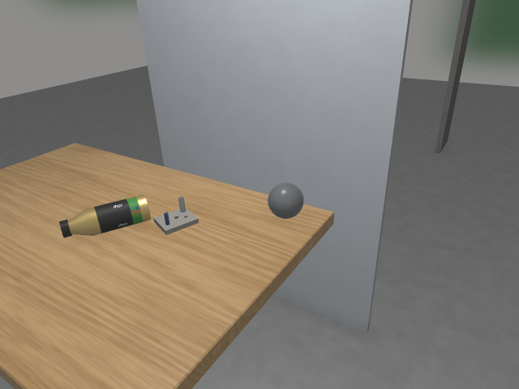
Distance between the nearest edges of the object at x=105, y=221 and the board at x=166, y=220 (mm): 6
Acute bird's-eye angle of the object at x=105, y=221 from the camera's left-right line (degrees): 28
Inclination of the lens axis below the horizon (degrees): 28
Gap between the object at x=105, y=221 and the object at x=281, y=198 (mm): 218
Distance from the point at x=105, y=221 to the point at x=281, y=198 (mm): 313
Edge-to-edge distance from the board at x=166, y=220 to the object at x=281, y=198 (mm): 132
